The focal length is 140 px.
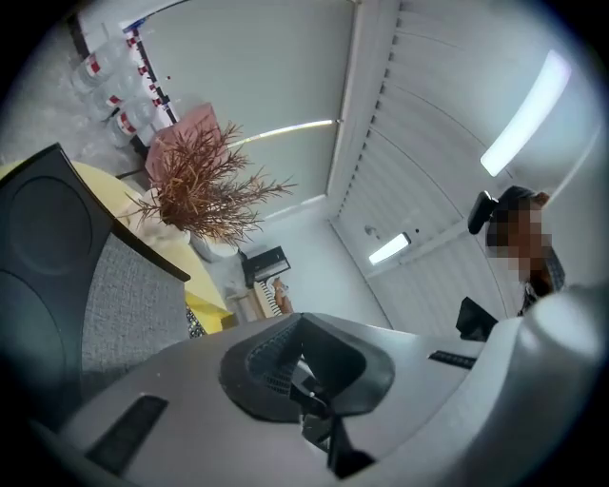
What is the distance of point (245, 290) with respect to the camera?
2.63m

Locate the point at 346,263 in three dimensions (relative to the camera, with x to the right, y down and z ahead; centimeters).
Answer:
(123.2, 55.8, 373.3)

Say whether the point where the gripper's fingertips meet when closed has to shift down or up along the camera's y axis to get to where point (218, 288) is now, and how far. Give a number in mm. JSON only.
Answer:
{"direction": "down", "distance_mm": 552}

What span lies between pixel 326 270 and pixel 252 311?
2084mm

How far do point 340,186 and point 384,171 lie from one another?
3.784 ft

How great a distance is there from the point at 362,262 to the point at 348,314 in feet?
4.45

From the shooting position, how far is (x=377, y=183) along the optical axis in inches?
87.58

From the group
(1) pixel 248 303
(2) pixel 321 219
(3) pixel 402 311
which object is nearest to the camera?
(1) pixel 248 303

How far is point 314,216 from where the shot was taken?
3.65 meters

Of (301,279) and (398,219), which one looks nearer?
(398,219)

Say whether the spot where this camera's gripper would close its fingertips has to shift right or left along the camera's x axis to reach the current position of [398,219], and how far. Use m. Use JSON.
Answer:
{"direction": "right", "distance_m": 1.612}

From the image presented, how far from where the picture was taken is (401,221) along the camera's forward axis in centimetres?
207.1

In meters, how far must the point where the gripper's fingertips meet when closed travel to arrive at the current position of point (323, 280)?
3.58

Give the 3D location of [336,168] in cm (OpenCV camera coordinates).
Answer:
(67.7, -142.3, 252.4)

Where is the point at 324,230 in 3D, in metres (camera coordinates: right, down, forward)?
(0.697, -0.365, 4.116)

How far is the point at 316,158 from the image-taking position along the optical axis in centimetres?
233.9

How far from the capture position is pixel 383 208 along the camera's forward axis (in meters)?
2.37

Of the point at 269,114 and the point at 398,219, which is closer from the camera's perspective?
the point at 269,114

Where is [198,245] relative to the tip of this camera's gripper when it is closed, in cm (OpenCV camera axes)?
(-121.6, -2.2, 138.1)

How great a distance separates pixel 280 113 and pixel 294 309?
3.68 meters

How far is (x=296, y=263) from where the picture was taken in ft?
12.12

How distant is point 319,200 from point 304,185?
24.96 inches

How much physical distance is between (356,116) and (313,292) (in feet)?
11.79

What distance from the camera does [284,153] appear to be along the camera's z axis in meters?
1.99

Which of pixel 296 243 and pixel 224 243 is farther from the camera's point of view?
pixel 296 243

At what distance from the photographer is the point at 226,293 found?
6.225 feet

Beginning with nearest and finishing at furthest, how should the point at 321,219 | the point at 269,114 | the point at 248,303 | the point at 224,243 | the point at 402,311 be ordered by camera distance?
the point at 269,114 → the point at 224,243 → the point at 248,303 → the point at 402,311 → the point at 321,219
